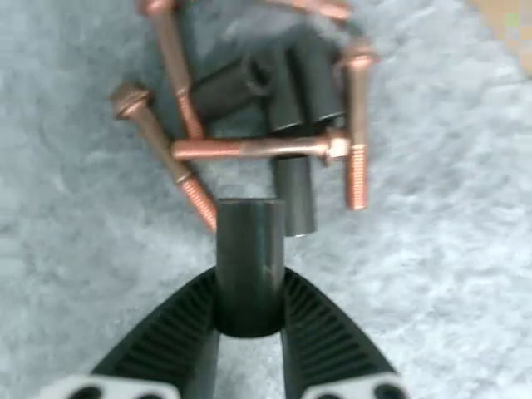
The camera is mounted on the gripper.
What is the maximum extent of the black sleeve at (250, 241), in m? 0.04 m
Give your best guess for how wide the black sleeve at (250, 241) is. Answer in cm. 2 cm
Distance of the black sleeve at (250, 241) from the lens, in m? 0.11 m
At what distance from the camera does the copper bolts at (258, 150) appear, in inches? 6 in
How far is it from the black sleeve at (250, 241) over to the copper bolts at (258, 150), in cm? 7 cm
